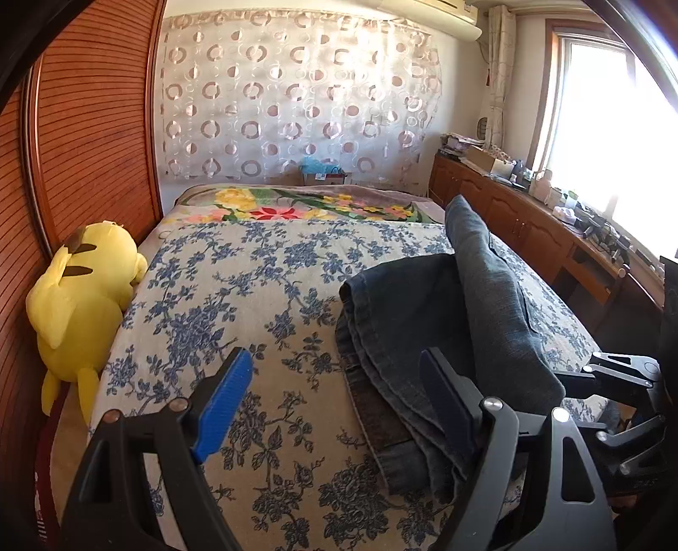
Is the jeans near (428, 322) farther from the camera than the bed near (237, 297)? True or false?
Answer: False.
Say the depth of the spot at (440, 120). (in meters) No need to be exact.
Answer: Roughly 1.8 m.
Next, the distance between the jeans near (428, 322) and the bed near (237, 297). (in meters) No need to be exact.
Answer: Roughly 0.2 m.
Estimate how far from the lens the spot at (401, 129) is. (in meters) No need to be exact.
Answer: Estimated at 1.8 m.
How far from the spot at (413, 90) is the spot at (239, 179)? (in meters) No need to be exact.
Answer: I'd say 1.6 m.
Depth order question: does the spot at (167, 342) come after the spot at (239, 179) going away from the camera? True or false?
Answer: False.
